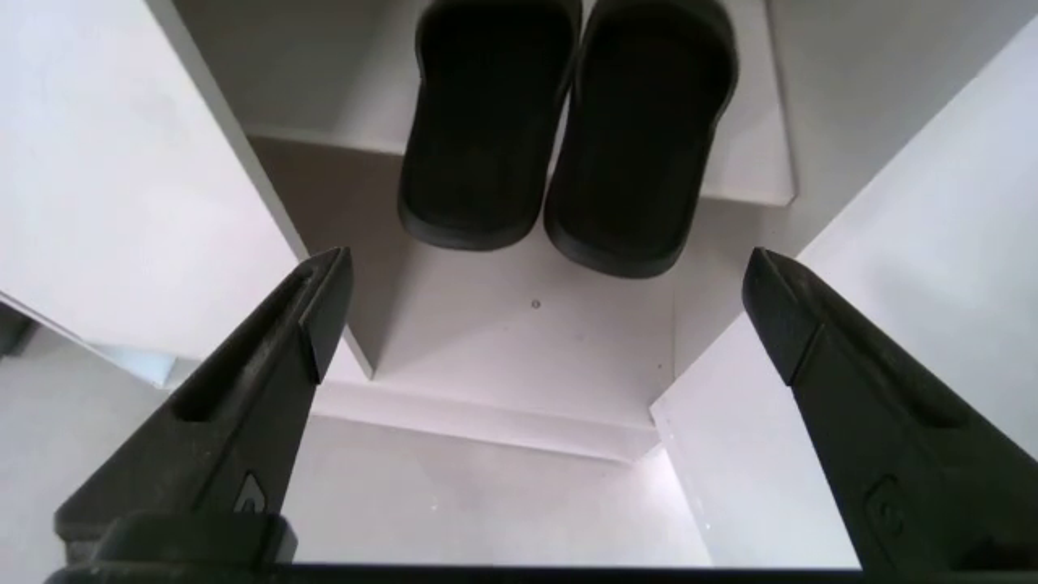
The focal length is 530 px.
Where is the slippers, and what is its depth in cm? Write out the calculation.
Location: (573, 135)
Endpoints: (567, 110), (709, 151)
Size in the image = √((709 − 567)² + (151 − 110)²) = 148 px
Actual size ≈ 7.6 cm
Distance from the camera = focal length × actual size ÷ size in the image = 530 × 7.6 ÷ 148 = 27.2 cm
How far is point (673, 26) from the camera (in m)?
0.270
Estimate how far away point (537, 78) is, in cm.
28.1
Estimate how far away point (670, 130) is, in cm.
27.0
